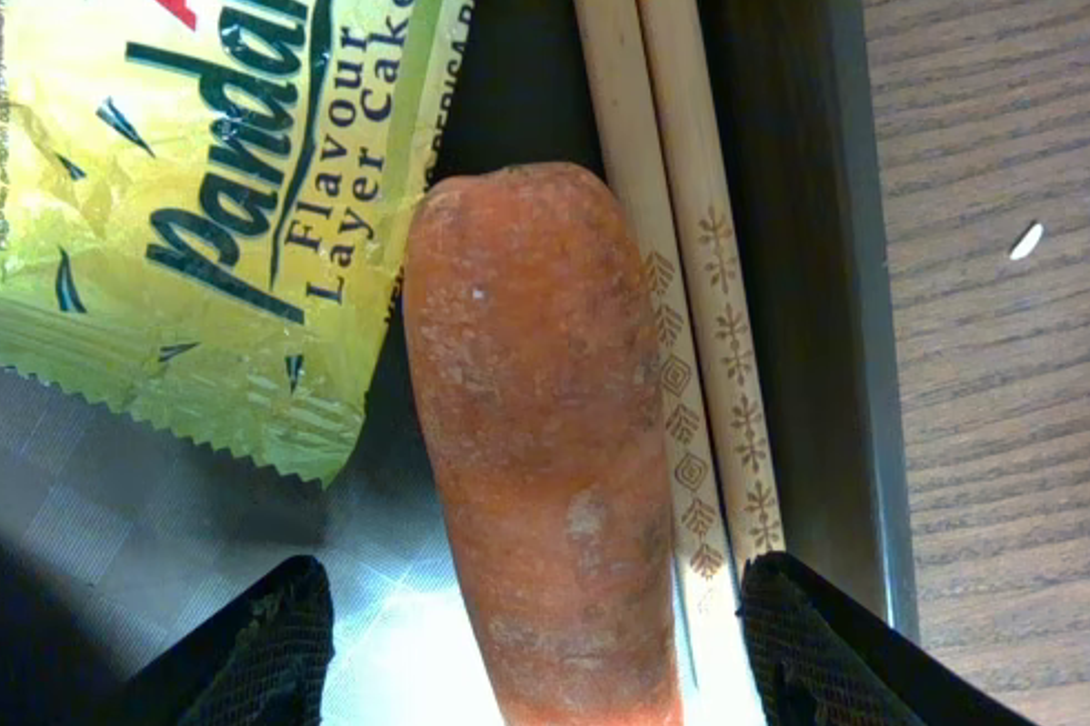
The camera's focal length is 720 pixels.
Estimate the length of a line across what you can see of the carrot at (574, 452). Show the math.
Physical span ≈ 2.5 cm
Edges: (436, 474), (660, 440)
Apparent span = √((660 - 436)² + (474 - 440)²) = 227 px
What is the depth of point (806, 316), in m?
0.099
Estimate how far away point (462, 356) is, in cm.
7.3
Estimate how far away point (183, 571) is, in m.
0.105
